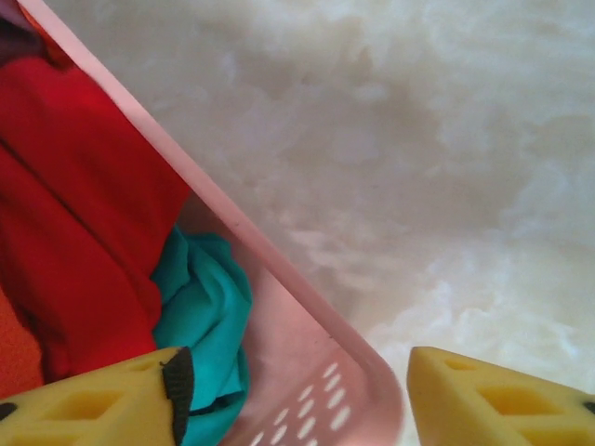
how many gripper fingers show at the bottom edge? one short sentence Two gripper fingers are visible.
What distance separates the teal cloth @ (201,296) from the spot at pixel (296,57)? Use centimeters. 13.8
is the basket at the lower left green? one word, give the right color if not Pink
Which is nearer to the camera, would you say: the spot at pixel (193,203) or the teal cloth @ (201,296)? teal cloth @ (201,296)
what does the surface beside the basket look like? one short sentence It's a pale, cream and grayish surface with a mottled, marble-like pattern.
